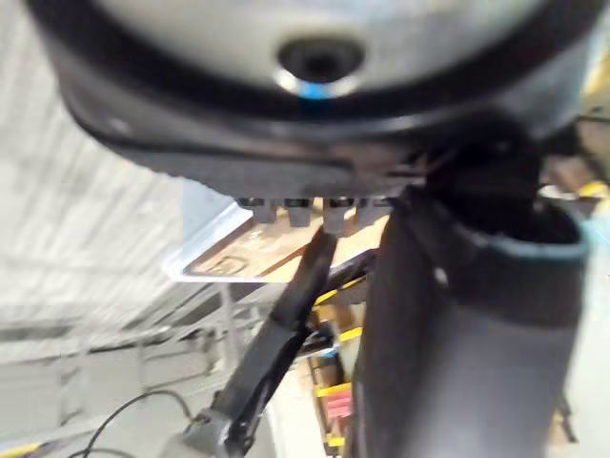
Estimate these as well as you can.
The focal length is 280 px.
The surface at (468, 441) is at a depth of two inches.
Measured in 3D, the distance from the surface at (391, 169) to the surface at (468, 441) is two inches.
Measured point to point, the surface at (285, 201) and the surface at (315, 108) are two inches apart.
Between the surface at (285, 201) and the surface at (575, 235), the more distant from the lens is the surface at (285, 201).
